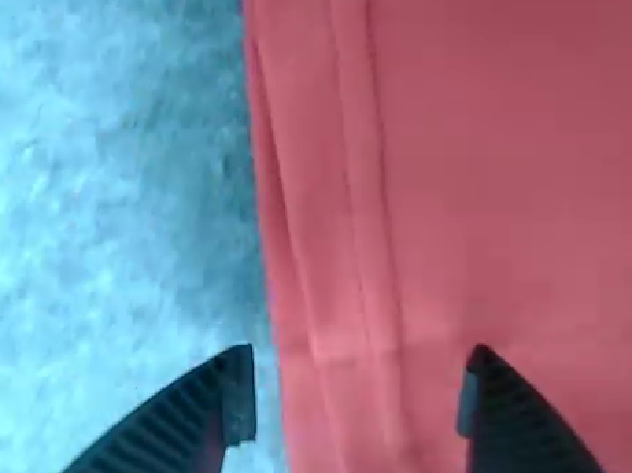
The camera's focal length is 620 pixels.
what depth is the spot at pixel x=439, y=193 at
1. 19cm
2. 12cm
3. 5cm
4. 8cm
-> 2
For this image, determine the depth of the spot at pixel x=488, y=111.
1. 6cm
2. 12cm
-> 2
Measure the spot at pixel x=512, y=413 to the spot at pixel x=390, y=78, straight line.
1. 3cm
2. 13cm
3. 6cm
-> 3
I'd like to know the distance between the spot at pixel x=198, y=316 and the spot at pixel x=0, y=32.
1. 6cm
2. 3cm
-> 1
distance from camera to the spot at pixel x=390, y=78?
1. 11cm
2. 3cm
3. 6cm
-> 1
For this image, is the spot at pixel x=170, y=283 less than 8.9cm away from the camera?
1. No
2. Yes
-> 1
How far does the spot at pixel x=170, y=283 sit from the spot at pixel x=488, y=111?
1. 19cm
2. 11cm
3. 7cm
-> 3
